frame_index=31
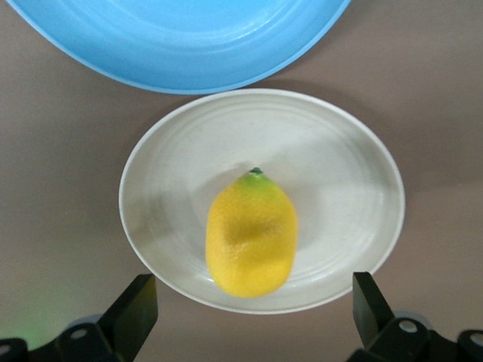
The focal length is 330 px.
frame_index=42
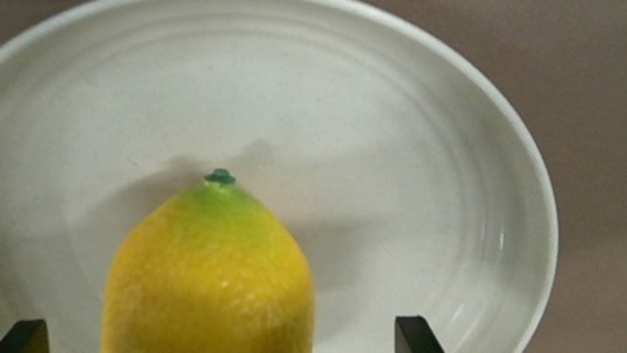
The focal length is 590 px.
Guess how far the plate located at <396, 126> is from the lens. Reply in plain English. Estimated at 6.5 inches.
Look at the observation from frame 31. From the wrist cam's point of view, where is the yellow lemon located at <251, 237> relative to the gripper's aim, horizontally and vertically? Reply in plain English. I'd say 0.2 inches to the left and 0.3 inches up.
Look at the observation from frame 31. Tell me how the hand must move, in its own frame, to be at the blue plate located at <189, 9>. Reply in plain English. I'd say 1.4 inches to the left, 5.4 inches up and 1.3 inches forward.
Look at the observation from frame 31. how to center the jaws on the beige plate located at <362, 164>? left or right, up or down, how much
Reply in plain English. Move 2.6 inches to the right and 1.9 inches up to align with the beige plate located at <362, 164>.
